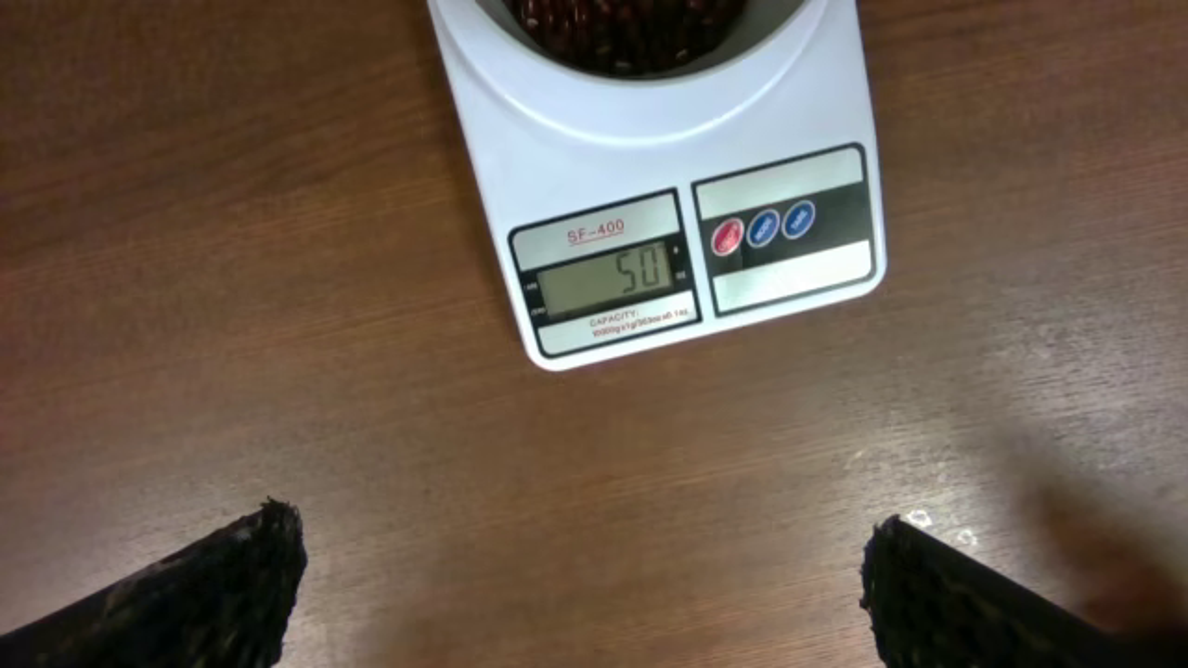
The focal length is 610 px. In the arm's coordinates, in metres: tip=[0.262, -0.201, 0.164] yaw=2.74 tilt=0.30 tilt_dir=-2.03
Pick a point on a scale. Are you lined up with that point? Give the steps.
Scale: pixel (682, 193)
Where the gripper would land: (585, 358)
Gap right in the picture ~ 0.037 m
Gap up in the picture ~ 0.067 m
Picture right, in the arm's axes = (cos(yaw), sin(yaw)) = (cos(2.74), sin(2.74)) = (-0.920, 0.391)
Picture up, in the arm's axes = (-sin(yaw), cos(yaw)) = (-0.391, -0.920)
Move = gap right * picture right + gap up * picture up = 0.037 * (-0.920, 0.391) + 0.067 * (-0.391, -0.920) = (-0.060, -0.047) m
Target = tip + move = (0.262, -0.201) + (-0.060, -0.047) = (0.202, -0.248) m
Distance to move = sqrt((-0.060)**2 + (-0.047)**2) = 0.076 m
Lined up (within 0.02 m)? 0.076 >= 0.02, so no
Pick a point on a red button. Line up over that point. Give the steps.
Red button: pixel (728, 234)
Where the gripper would land: (585, 358)
Gap right in the picture ~ 0.056 m
Gap up in the picture ~ 0.051 m
Picture right, in the arm's axes = (cos(yaw), sin(yaw)) = (cos(2.74), sin(2.74)) = (-0.920, 0.391)
Picture up, in the arm's axes = (-sin(yaw), cos(yaw)) = (-0.391, -0.920)
Move = gap right * picture right + gap up * picture up = 0.056 * (-0.920, 0.391) + 0.051 * (-0.391, -0.920) = (-0.071, -0.025) m
Target = tip + move = (0.262, -0.201) + (-0.071, -0.025) = (0.191, -0.226) m
Distance to move = sqrt((-0.071)**2 + (-0.025)**2) = 0.075 m
Lined up before moving (within 0.02 m)? 0.075 >= 0.02, so no
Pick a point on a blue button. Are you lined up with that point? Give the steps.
Blue button: pixel (802, 214)
Where the gripper would land: (585, 358)
Gap right in the picture ~ 0.085 m
Gap up in the picture ~ 0.060 m
Picture right, in the arm's axes = (cos(yaw), sin(yaw)) = (cos(2.74), sin(2.74)) = (-0.920, 0.391)
Picture up, in the arm's axes = (-sin(yaw), cos(yaw)) = (-0.391, -0.920)
Move = gap right * picture right + gap up * picture up = 0.085 * (-0.920, 0.391) + 0.060 * (-0.391, -0.920) = (-0.102, -0.022) m
Target = tip + move = (0.262, -0.201) + (-0.102, -0.022) = (0.160, -0.223) m
Distance to move = sqrt((-0.102)**2 + (-0.022)**2) = 0.104 m
Lined up (within 0.02 m)? 0.104 >= 0.02, so no
